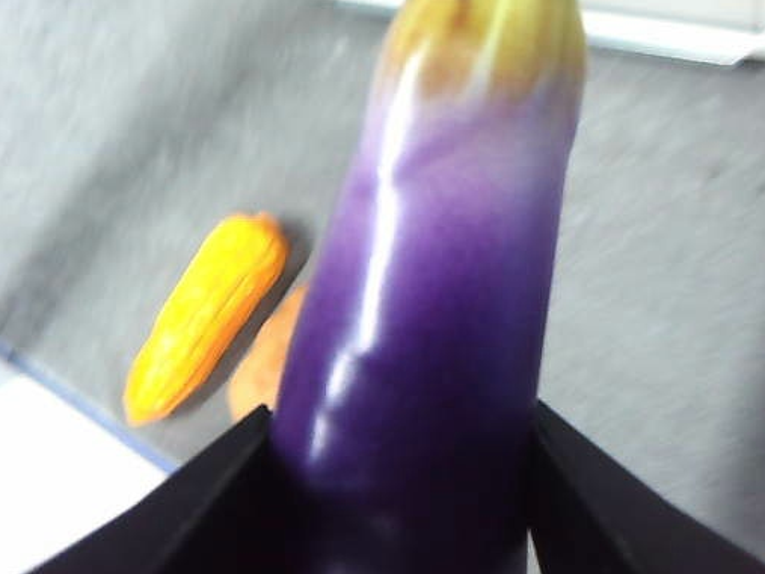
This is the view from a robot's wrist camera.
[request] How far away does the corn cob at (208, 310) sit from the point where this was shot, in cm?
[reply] 38.9 centimetres
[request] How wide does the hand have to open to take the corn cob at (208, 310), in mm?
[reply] 44 millimetres
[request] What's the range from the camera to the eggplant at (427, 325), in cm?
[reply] 9.3 centimetres
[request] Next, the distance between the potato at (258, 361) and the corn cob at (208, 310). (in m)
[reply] 0.065 metres
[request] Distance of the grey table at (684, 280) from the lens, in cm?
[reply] 32.7 centimetres
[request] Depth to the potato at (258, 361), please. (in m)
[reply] 0.342 metres
